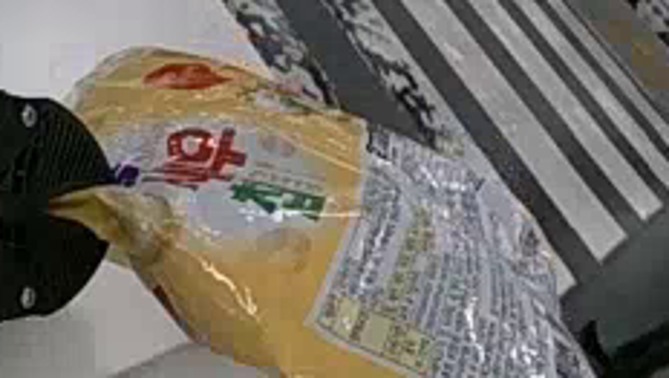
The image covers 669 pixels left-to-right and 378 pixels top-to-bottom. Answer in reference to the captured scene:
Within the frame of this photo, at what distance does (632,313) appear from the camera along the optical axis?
108.04 inches

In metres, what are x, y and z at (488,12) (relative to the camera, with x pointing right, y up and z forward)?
(0.983, 1.130, 4.104)

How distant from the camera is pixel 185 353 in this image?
41.0 centimetres

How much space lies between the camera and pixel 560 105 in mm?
3873

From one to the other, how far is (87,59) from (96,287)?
7.49 inches

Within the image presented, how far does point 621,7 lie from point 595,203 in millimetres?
4883

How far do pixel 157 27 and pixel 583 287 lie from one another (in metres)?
2.429

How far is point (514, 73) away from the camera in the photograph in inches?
145.07

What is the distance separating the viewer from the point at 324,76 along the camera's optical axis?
2.261m

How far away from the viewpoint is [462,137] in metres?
2.709

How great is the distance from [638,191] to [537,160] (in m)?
1.144

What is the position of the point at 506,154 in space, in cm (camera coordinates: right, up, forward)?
(77.5, 15.6, 290.1)

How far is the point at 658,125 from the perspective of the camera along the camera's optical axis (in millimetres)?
5325

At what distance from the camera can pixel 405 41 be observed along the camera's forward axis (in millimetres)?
2930

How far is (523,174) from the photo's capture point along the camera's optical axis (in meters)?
2.878

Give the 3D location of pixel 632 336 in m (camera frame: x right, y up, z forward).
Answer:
(1.219, -0.606, 2.615)

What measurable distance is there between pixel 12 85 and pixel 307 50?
1950 mm
